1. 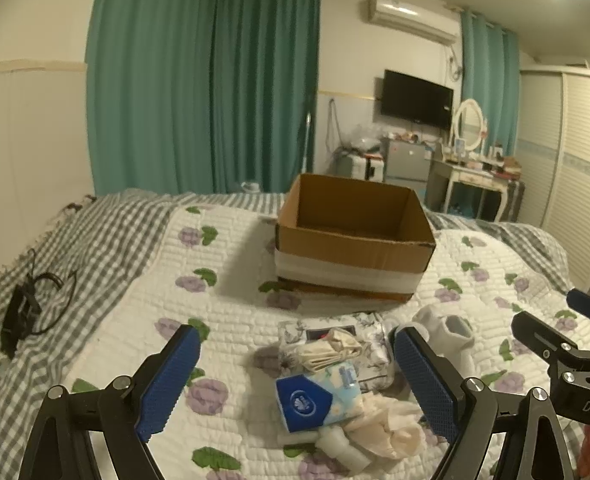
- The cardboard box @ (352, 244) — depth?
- Its depth is about 322 mm.
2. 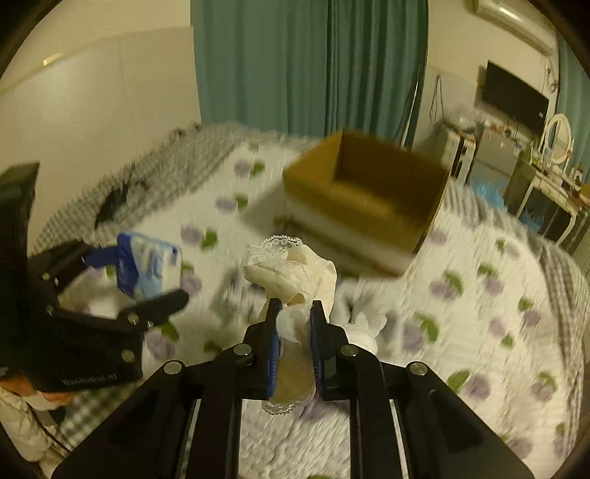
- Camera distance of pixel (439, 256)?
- Depth: 330 mm.
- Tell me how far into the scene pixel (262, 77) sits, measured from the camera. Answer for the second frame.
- Approximately 1079 mm.
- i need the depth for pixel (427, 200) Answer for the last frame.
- I'd say 366 mm.
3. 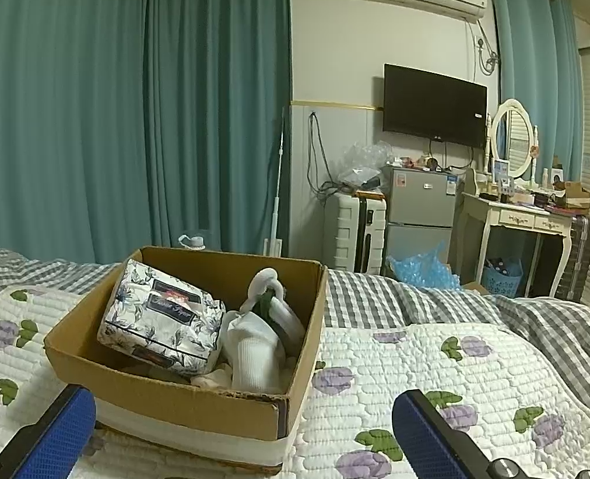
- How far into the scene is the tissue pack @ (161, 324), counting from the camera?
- The depth is 302 mm.
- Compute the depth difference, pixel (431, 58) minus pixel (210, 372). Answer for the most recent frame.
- Pixel (431, 58) is 1689 mm farther back.
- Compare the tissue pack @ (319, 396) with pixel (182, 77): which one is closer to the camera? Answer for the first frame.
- The tissue pack @ (319, 396) is closest.
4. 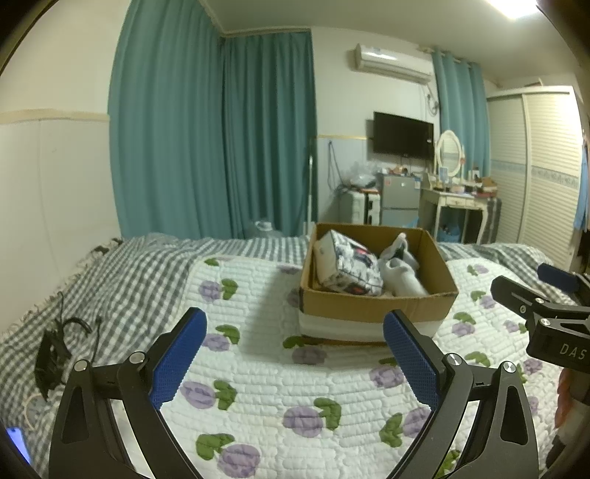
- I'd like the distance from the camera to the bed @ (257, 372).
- Around 269 mm.
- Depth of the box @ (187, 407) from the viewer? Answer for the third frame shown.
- Close to 224 mm.
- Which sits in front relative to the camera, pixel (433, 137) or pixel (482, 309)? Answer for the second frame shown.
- Pixel (482, 309), by the look of it.
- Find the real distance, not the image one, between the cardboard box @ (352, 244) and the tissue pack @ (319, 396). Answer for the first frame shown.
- That's roughly 187 mm.
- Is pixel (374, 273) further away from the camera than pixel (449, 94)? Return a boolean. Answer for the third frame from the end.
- False
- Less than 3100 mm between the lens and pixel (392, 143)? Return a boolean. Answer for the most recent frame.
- True
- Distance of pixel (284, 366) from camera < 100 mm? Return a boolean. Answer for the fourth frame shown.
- False
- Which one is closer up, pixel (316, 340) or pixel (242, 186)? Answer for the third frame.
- The nearer one is pixel (316, 340).
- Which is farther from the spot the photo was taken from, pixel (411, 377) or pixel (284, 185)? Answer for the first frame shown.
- Probably pixel (284, 185).
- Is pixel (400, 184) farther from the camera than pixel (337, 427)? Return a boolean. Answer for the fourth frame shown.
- True
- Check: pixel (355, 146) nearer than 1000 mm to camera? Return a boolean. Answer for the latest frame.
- False
